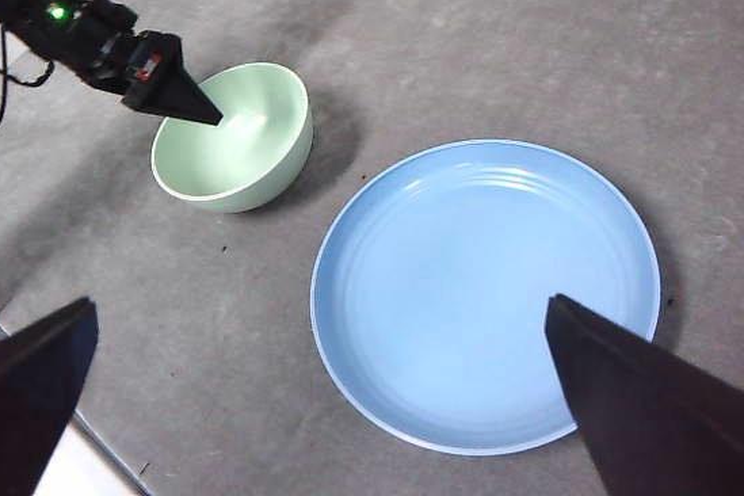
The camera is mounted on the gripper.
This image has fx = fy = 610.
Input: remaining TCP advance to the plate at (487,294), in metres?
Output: 0.212 m.
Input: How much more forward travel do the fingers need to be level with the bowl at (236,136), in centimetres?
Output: 40.6 cm.
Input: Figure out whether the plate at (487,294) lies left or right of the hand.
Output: Right.
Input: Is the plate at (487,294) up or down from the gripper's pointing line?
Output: Down.
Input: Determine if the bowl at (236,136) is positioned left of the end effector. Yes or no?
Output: Yes.
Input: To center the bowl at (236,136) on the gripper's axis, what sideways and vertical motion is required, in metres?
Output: Left: 0.074 m; down: 0.095 m.
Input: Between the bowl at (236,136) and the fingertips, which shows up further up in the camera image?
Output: The bowl at (236,136).
